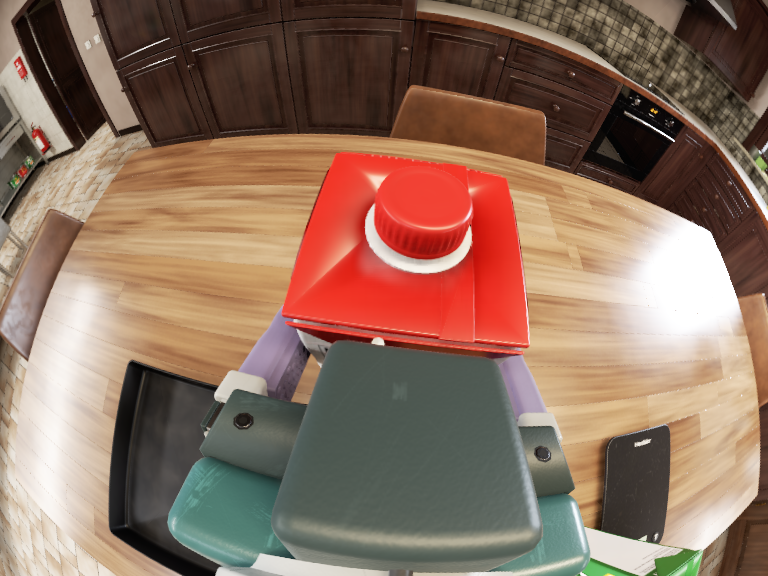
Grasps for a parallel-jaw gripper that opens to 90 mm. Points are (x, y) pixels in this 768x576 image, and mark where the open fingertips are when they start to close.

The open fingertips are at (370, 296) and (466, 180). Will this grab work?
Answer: Yes

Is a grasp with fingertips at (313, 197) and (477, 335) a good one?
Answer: No

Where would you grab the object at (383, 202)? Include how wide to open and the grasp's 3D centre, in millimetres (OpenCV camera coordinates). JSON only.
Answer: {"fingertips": [[340, 206], [500, 244]], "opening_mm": 48, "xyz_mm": [10, -18, 82]}

